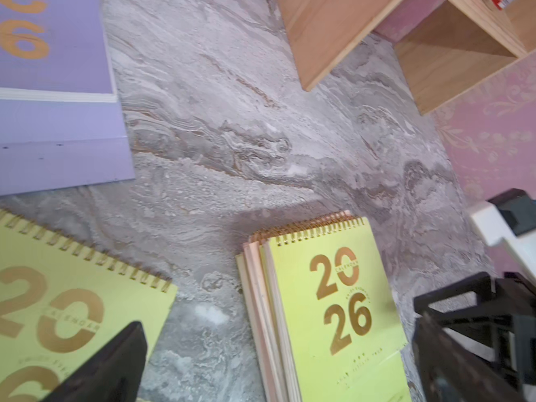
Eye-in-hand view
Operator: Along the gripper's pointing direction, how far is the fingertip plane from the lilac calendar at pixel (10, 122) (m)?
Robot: Close to 0.144 m.
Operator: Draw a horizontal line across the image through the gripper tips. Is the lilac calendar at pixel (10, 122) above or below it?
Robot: In the image, the lilac calendar at pixel (10, 122) is above the gripper tips.
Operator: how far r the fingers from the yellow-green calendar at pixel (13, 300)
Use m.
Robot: That's about 0.188 m.
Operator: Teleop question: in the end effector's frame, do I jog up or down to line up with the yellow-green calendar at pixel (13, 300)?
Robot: It's down in the gripper's frame.
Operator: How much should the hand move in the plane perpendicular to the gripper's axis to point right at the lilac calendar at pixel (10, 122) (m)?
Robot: I'd say 0.210 m left and 0.029 m up.
